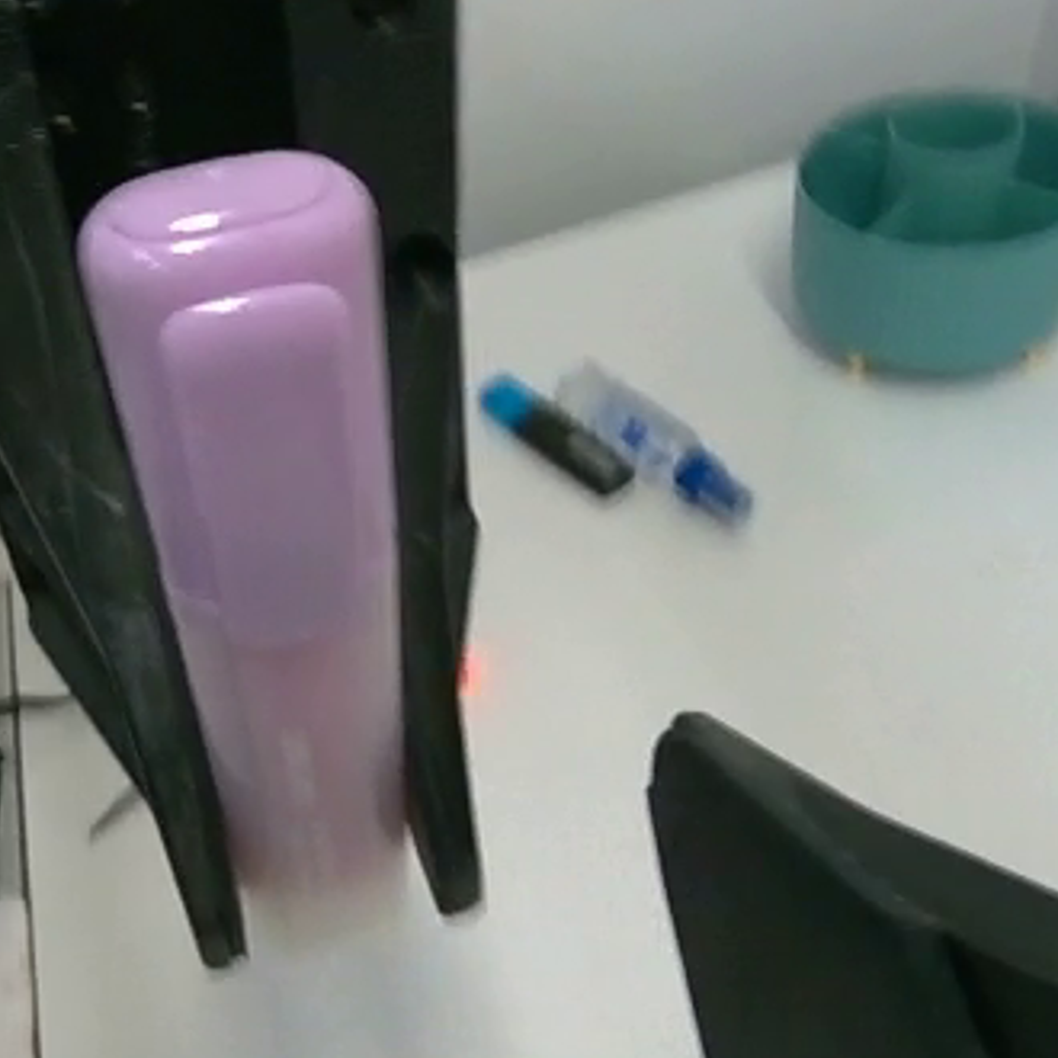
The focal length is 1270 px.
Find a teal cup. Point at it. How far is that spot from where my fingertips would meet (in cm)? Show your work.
Where the fingertips would meet: pixel (325, 749), depth ≈ 14.9 cm
Teal cup: pixel (950, 206), depth ≈ 62.3 cm
Ahead = object depth − fingertip depth = 62.3 − 14.9 = 47.4 cm
Right of the fingertips ≈ 30.5 cm
Down from the fingertips ≈ -19.5 cm
Straight-line distance = √(ahead² + right² + down²) = √(47.4² + 30.5² + (-19.5)²) = 59.6 cm
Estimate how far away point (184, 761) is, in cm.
15.6
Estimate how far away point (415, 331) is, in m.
0.17
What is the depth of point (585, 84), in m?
0.85
